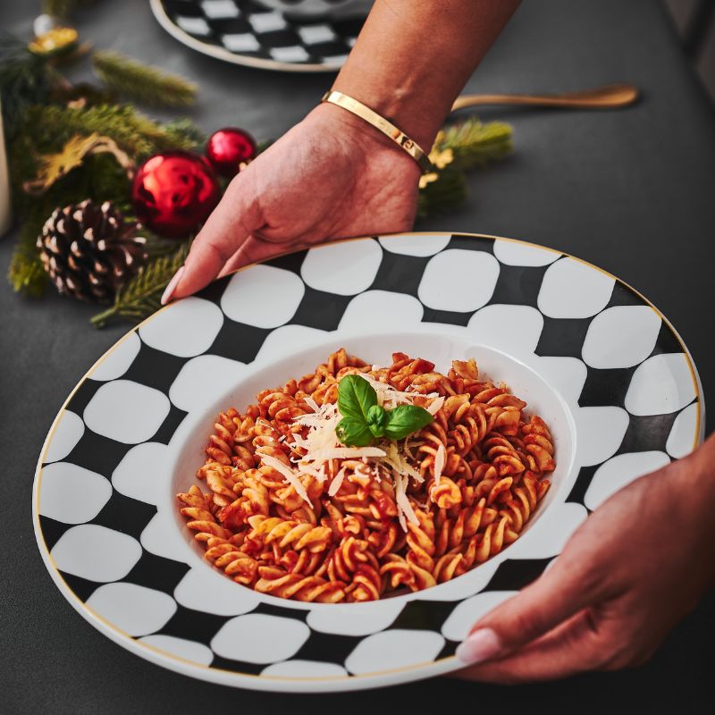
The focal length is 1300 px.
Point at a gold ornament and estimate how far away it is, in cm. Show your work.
Position in the image: (74, 161)
Endpoints: (22, 184), (116, 145)
Apparent size = sqrt((116 - 22)^2 + (184 - 145)^2) = 102 px
Physical size: about 5.9 cm
Distance from the camera = focal length * physical size / apparent size = 1300 * 5.9 / 102 = 75.2 cm
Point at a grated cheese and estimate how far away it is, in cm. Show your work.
Position in the image: (372, 457)
Endpoints: (261, 455), (443, 448)
Apparent size = sqrt((443 - 261)^2 + (455 - 448)^2) = 182 px
Physical size: about 7.8 cm
Distance from the camera = focal length * physical size / apparent size = 1300 * 7.8 / 182 = 55.7 cm
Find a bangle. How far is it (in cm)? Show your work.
Position in the image: (381, 126)
Endpoints: (325, 92), (432, 166)
Apparent size = sqrt((432 - 325)^2 + (166 - 92)^2) = 130 px
Physical size: about 7.0 cm
Distance from the camera = focal length * physical size / apparent size = 1300 * 7.0 / 130 = 70.0 cm
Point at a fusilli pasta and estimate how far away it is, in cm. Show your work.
Position in the image: (368, 492)
Endpoints: (186, 516), (553, 451)
Apparent size = sqrt((553 - 186)^2 + (516 - 451)^2) = 373 px
Physical size: about 15.9 cm
Distance from the camera = focal length * physical size / apparent size = 1300 * 15.9 / 373 = 55.4 cm
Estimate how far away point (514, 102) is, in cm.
83.7
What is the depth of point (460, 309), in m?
0.631
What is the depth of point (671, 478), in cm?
48.4
